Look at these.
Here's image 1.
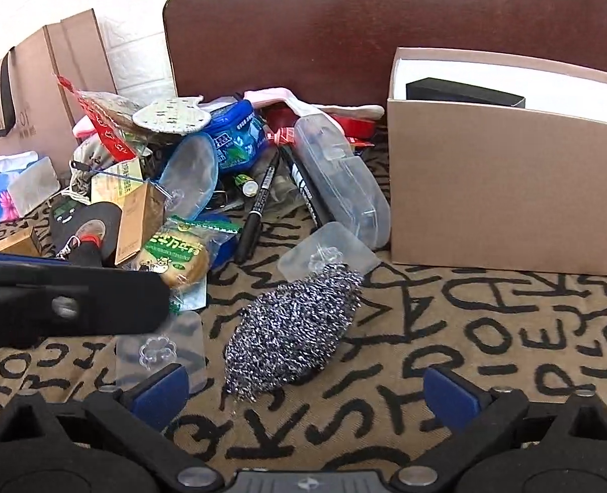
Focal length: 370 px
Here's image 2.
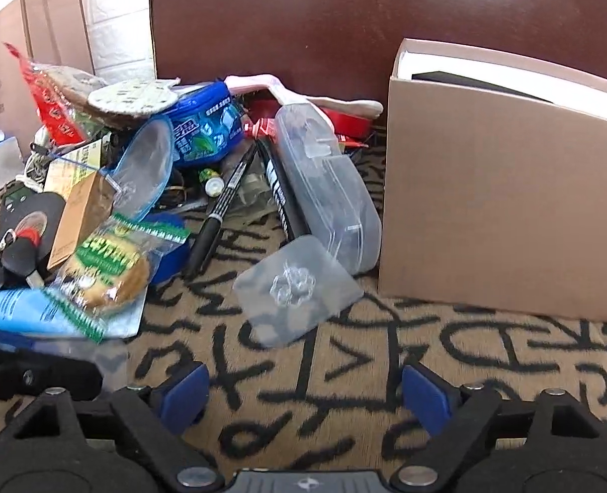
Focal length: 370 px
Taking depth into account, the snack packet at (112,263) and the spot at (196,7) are 37.8 centimeters apart.
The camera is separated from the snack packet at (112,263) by 18.5 centimeters.
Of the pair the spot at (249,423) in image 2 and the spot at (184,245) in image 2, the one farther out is the spot at (184,245) in image 2.
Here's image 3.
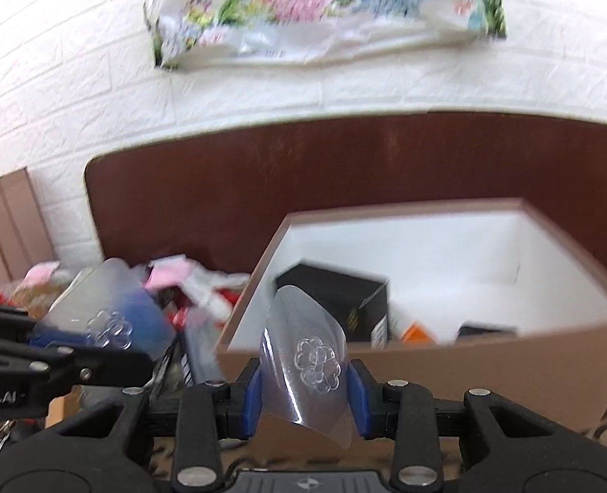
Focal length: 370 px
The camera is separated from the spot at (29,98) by 48.9 centimeters.
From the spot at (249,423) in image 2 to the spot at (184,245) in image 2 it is 11.8 centimeters.
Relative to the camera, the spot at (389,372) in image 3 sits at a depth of 21.4 centimeters.
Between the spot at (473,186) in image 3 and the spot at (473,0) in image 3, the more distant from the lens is the spot at (473,186) in image 3.
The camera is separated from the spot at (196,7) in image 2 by 39.3 centimeters.
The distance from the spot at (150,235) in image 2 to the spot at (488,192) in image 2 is 17.9 centimeters.
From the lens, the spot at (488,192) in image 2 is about 15.5 centimeters away.
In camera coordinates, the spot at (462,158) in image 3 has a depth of 43.1 centimeters.
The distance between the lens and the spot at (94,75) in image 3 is 47.2 centimeters.
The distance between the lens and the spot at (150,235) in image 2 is 20.4 centimeters.
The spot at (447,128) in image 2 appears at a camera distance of 14.4 centimeters.
